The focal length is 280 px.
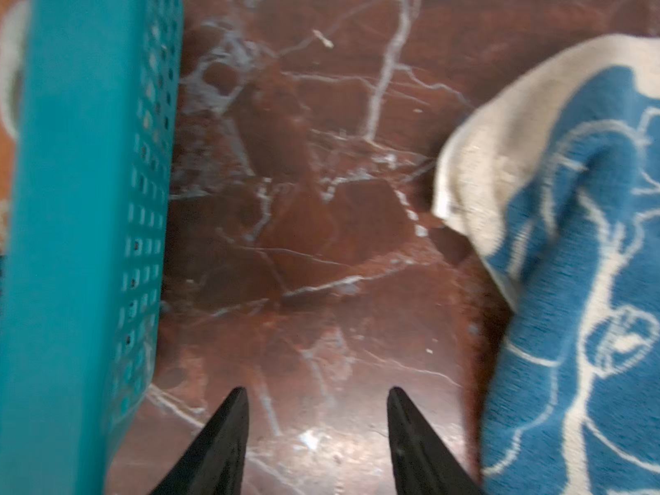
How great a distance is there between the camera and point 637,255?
0.146m

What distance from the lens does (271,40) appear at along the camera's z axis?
14.9 centimetres

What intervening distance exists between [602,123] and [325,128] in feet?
0.394

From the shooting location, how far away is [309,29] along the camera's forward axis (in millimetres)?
152

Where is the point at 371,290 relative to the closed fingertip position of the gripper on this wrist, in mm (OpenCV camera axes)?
(28, -29, 59)

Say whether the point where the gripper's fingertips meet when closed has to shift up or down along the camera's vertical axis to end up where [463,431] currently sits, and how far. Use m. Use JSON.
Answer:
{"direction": "down", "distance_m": 0.045}

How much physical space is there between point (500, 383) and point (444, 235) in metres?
0.075

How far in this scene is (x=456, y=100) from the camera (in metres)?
0.160

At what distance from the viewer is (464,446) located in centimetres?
15.8

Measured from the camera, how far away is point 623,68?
128mm

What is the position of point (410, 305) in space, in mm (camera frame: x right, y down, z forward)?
(44, 30, 156)

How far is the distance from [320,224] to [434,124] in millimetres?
83

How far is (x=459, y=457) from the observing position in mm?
158

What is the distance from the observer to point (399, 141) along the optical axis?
0.512 ft

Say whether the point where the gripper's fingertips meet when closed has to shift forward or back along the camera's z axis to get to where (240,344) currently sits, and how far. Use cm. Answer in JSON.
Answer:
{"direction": "forward", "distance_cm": 5.2}

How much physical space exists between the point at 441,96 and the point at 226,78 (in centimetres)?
11.9

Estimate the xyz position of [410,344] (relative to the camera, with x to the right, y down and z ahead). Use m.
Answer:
(0.044, 0.050, 0.155)

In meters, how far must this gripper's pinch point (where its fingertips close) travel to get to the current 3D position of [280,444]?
0.074

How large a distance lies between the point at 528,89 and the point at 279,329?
17.2 cm

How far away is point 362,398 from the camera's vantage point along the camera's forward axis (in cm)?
15.2

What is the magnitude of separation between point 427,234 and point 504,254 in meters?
0.037

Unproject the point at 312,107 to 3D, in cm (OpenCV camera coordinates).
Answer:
(-1.0, -7.2, 15.1)
